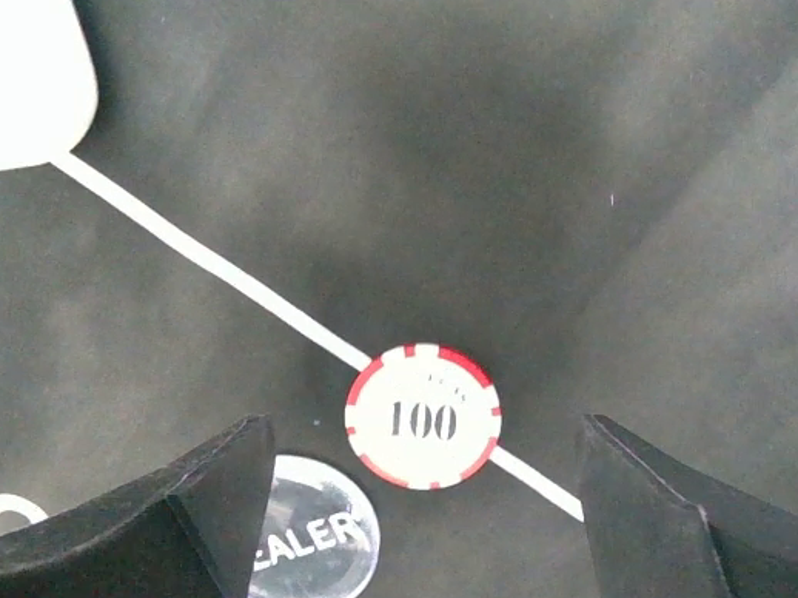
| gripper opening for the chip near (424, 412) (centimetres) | 4 |
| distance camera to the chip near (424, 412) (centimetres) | 17 |
